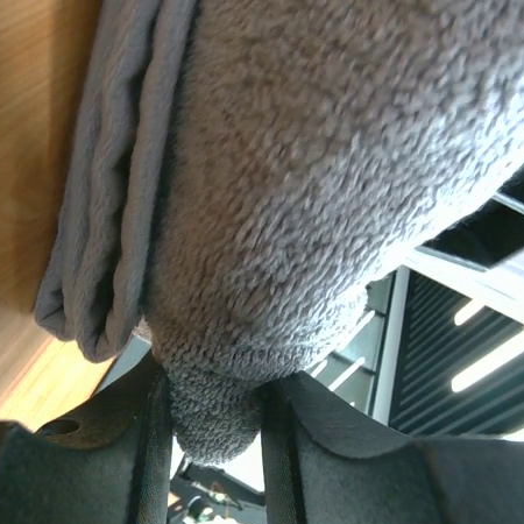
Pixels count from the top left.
Seen from the wrist camera, the large plain grey terry towel at [347, 127] is offset from the fingertips by 19 mm right.
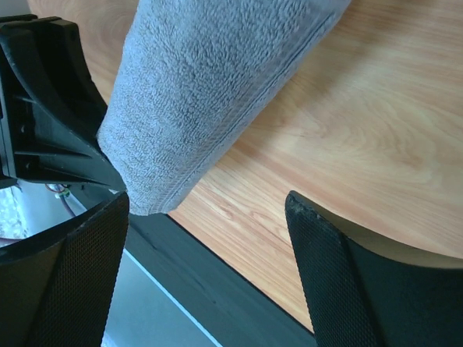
Seen from the wrist camera, the large plain grey terry towel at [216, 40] is offset from the fingertips by 4 mm right.
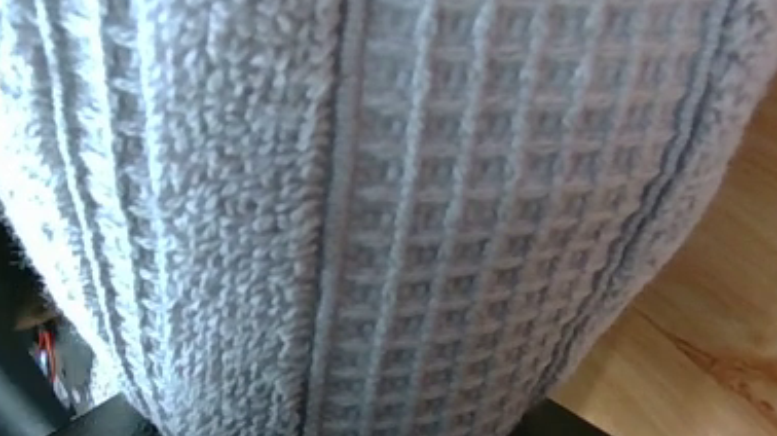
Seen from the wrist camera, the large plain grey terry towel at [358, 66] is offset from the fingertips by 3 mm right.
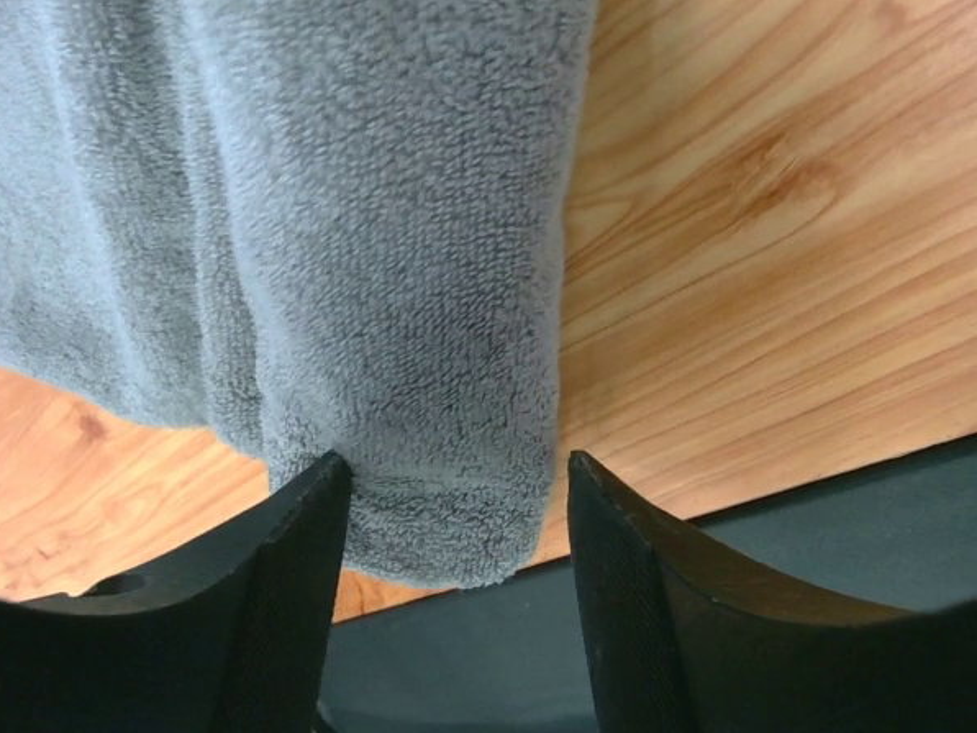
Seen from the wrist camera, the large plain grey terry towel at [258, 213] is offset from the fingertips by 41 mm left.
